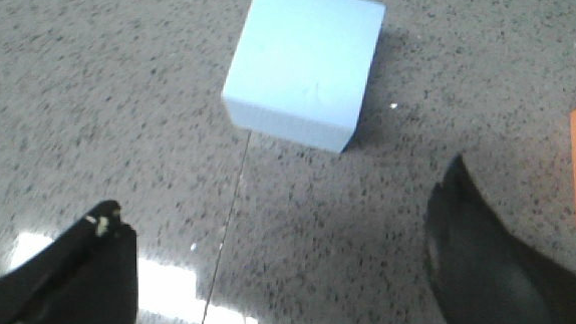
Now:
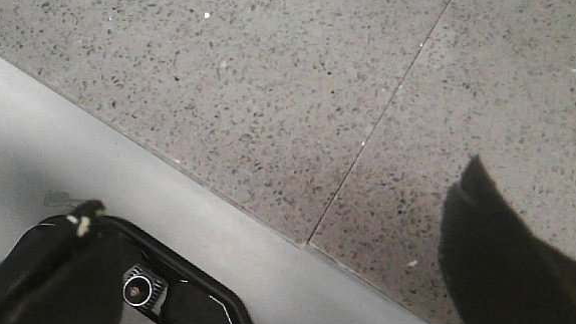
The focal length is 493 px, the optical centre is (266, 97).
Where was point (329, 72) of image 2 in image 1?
[170, 184]
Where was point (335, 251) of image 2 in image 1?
out of view
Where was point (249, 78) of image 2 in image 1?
hidden
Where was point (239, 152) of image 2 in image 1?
hidden
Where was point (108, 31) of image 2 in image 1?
out of view
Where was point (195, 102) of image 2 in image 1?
hidden
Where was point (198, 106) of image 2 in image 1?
hidden
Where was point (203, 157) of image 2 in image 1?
hidden
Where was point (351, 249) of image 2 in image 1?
out of view
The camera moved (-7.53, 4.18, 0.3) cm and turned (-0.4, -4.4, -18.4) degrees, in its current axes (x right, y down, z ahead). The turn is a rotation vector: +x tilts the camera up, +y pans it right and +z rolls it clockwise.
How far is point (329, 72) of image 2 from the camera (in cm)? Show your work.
In image 1: (170, 184)
Lens distortion: small
With the camera's turn undone = (170, 184) rotated by (0.4, 4.4, 18.4) degrees = (187, 151)
Shift in x = 187 - 329 = -142 px
Pixels from centre = 187 - 266 = -79 px
Depth = (focal length * move right - pixels from centre * move ahead) / shift = (493 * (-7.53) - (-79) * 0.3) / (-142) = (-3712.29 - (-23.7)) / (-142) = -3688.59 / (-142) = 26.0 cm
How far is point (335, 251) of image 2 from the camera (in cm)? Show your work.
In image 1: out of view, so can't triangulate
Depth: about 23.7 cm
